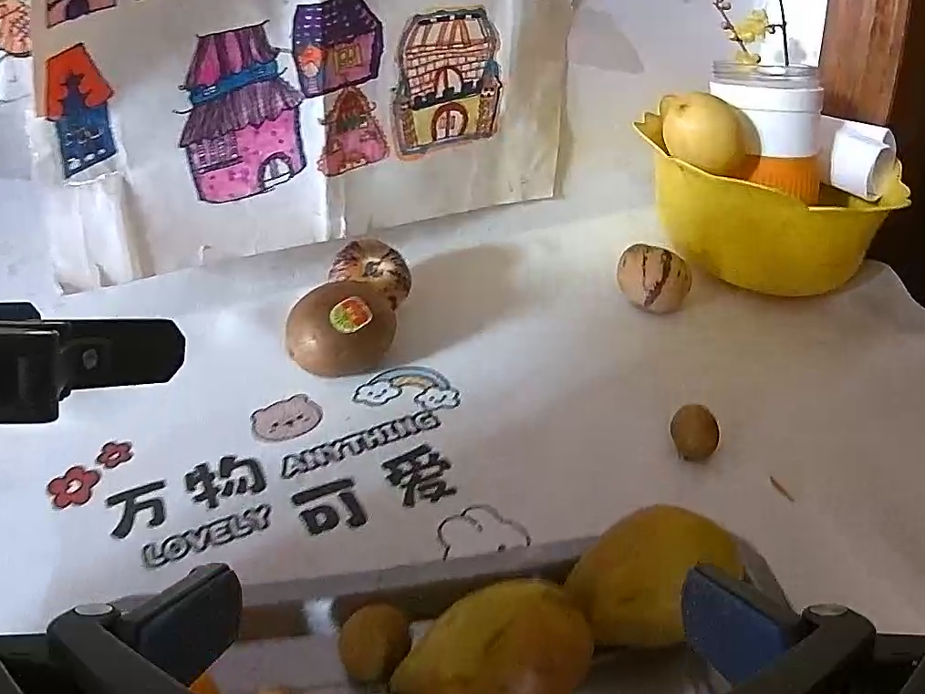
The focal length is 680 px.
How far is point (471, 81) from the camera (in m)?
0.434
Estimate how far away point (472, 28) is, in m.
0.411
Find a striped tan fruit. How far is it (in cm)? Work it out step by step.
Location: (653, 277)
Opposite edges: (617, 265), (687, 293)
Size in the image = sqrt((687 - 617)**2 + (293 - 265)**2) = 75 px
True size ~ 5.0 cm
Distance from the camera = focal length * true size / size in the image = 680 * 5.0 / 75 = 45.3 cm
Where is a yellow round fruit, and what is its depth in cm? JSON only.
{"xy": [628, 582], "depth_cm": 23.7}
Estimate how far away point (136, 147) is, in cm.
36.3
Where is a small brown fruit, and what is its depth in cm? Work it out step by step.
Location: (339, 326)
Opposite edges: (285, 329), (395, 329)
Size in the image = 395 - 285 = 110 px
True size ~ 6.2 cm
Distance from the camera = focal length * true size / size in the image = 680 * 6.2 / 110 = 38.3 cm
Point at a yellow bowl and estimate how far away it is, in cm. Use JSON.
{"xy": [754, 236], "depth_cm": 41.3}
